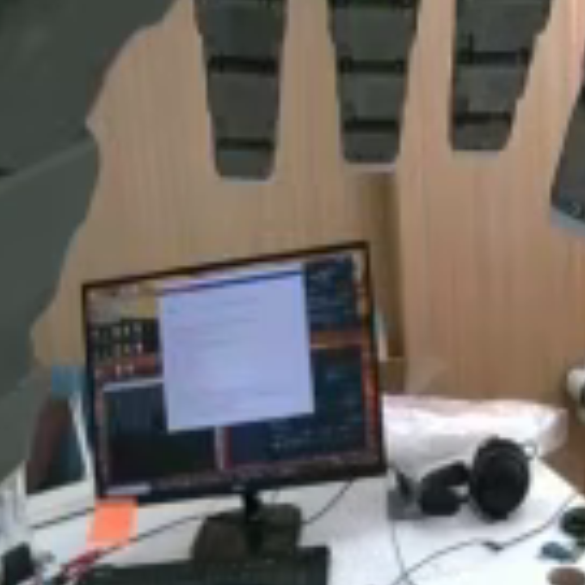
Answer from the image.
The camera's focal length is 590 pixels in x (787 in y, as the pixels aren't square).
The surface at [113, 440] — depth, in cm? 109cm
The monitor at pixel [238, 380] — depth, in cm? 107cm
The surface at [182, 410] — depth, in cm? 108cm
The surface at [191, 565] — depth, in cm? 99cm
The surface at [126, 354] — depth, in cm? 110cm
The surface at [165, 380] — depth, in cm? 108cm
